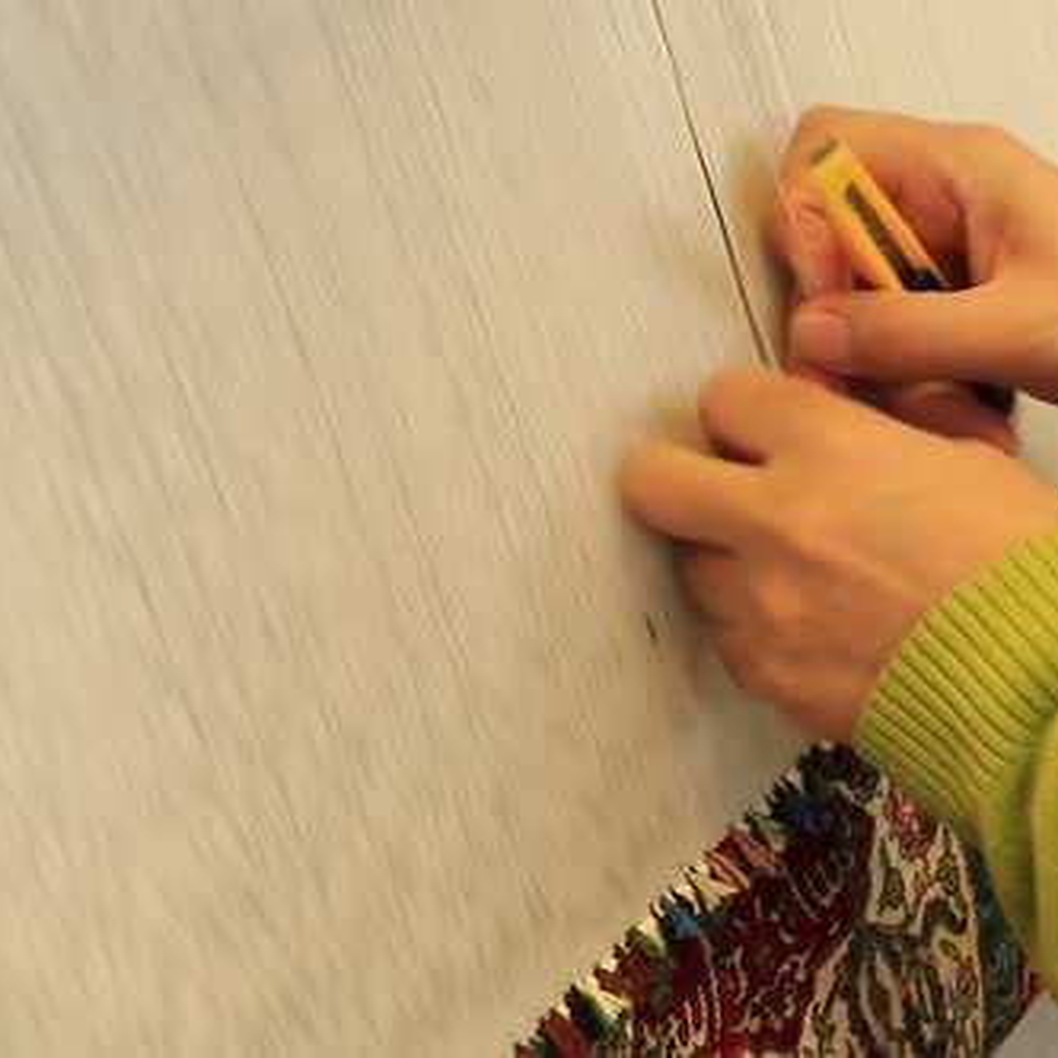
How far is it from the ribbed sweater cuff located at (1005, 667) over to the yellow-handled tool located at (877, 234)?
13.3 cm
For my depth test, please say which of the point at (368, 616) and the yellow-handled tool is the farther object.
the yellow-handled tool
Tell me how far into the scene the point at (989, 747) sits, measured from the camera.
70.9 cm
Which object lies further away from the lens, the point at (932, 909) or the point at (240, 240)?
the point at (932, 909)
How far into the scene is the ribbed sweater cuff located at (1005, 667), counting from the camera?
70.5 cm
